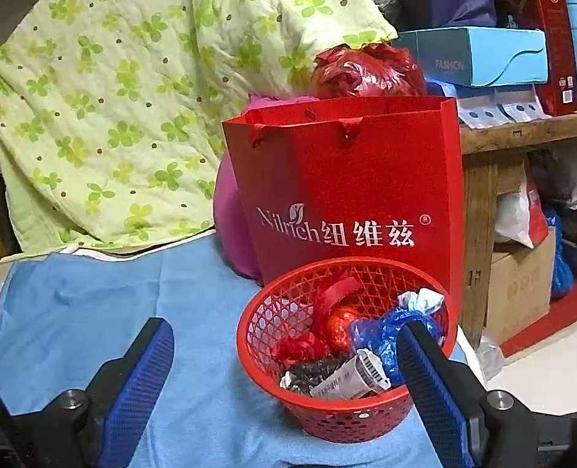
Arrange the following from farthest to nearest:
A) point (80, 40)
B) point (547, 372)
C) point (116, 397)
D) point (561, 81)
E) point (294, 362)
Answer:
point (80, 40)
point (547, 372)
point (561, 81)
point (294, 362)
point (116, 397)

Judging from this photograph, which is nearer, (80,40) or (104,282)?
(104,282)

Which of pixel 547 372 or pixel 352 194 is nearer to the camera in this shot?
pixel 352 194

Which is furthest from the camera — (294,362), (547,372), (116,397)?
(547,372)

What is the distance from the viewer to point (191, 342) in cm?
60.9

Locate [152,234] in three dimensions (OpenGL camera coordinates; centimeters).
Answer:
(-42.2, -0.2, -112.4)

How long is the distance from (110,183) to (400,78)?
39.01 inches

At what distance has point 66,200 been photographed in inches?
42.93

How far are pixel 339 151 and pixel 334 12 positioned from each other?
51.0 cm

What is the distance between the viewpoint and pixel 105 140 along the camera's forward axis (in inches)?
46.05

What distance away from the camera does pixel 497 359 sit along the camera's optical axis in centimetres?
84.0

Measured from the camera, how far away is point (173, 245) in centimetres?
108.6

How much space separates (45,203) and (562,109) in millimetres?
1587

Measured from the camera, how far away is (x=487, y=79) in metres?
0.565

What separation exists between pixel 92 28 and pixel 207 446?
1322 millimetres

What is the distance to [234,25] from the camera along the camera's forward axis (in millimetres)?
879

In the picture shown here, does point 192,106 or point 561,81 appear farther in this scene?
point 192,106

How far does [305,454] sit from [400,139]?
1.218 ft

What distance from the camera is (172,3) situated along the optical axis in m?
1.081

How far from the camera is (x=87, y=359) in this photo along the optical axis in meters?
0.611

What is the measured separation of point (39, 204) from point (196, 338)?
0.993 metres

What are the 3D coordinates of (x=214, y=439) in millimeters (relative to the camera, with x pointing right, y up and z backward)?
(-92, -260, -420)

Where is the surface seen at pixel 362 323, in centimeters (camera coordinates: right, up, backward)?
(7.7, -9.3, -38.0)
